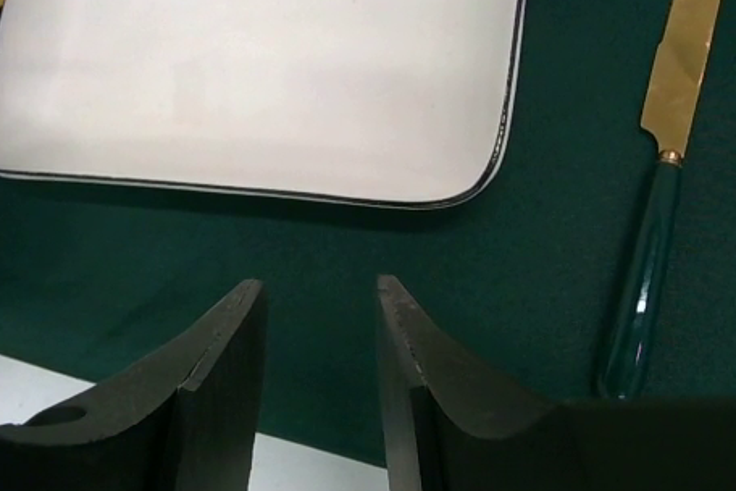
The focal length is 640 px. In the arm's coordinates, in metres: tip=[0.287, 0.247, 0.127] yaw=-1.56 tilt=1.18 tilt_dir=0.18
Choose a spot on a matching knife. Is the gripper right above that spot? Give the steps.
Matching knife: at (678, 92)
Spot straight below the gripper: (426, 327)
Offset right in the picture ≈ 0.094 m
Offset up in the picture ≈ 0.075 m
Picture right, in the arm's axes = (cos(yaw), sin(yaw)) = (cos(-1.56), sin(-1.56)) = (0.011, -1.000)
Picture up, in the arm's axes = (-sin(yaw), cos(yaw)) = (1.000, 0.011)
Move = offset right · picture right + offset up · picture up = 0.094 · (0.011, -1.000) + 0.075 · (1.000, 0.011) = (0.076, -0.093) m
Target = tip + move = (0.287, 0.247) + (0.076, -0.093) = (0.363, 0.154) m
Length of the move = √(0.076² + (-0.093)²) = 0.120 m
Lined up (within 0.02 m)? 0.120 ≥ 0.02, so no
